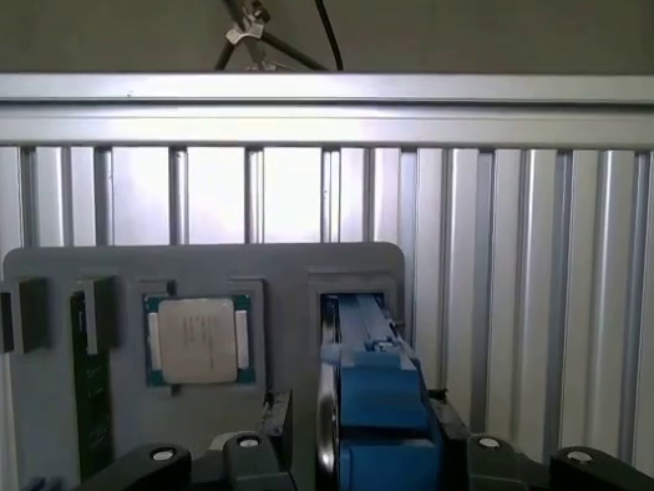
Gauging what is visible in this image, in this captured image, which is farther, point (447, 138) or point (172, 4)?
point (172, 4)

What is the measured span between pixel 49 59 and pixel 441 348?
1152 mm

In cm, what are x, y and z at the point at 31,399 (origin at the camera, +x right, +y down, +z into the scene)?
(-15.2, 7.9, 24.7)

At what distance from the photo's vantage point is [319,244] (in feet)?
0.819

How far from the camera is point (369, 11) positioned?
1.057 m

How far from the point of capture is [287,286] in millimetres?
247

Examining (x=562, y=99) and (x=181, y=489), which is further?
(x=562, y=99)

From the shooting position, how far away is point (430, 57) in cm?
106.0

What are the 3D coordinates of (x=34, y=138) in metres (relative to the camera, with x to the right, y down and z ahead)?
(-0.151, -0.055, 0.251)

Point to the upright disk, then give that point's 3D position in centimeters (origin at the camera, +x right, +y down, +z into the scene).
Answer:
[375, 371], at (1.3, 3.4, 13.0)

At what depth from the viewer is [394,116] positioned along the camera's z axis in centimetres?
25.5

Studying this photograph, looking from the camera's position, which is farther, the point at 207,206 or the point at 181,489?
the point at 207,206

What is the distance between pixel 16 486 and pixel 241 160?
0.212 metres

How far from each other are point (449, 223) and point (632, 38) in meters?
1.085

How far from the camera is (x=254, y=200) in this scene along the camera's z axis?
10.05 inches

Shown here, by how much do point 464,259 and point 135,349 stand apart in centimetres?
17.5

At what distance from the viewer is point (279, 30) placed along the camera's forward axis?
3.420 feet

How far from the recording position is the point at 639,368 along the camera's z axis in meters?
0.261
